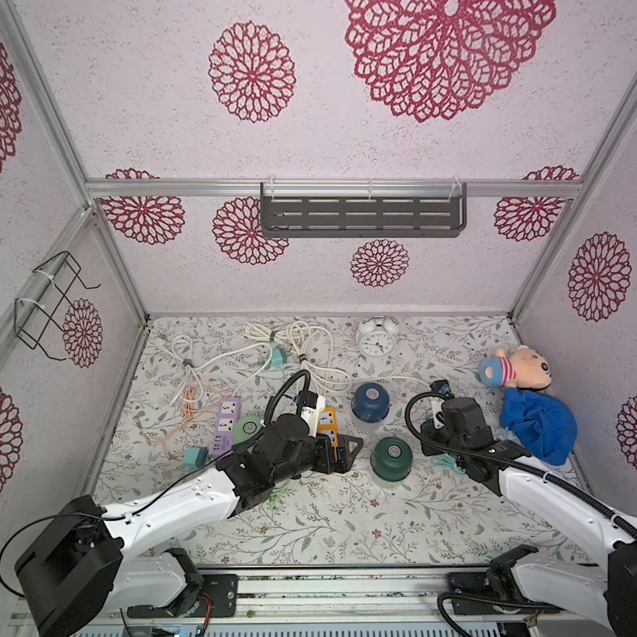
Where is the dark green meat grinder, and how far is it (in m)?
(390, 462), 0.820 m
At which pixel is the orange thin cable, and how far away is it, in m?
(199, 397), 1.046 m
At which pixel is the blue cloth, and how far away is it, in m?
(543, 421), 0.942 m
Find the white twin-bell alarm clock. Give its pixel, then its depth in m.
(377, 341), 1.084 m
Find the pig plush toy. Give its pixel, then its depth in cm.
(525, 367), 101.1 cm
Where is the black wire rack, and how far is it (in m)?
(49, 313), 0.783 m
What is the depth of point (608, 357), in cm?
90.8
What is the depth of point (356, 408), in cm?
93.3
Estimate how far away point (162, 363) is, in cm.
112.6
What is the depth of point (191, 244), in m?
1.084
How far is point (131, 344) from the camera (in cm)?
123.7
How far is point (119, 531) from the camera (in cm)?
44.5
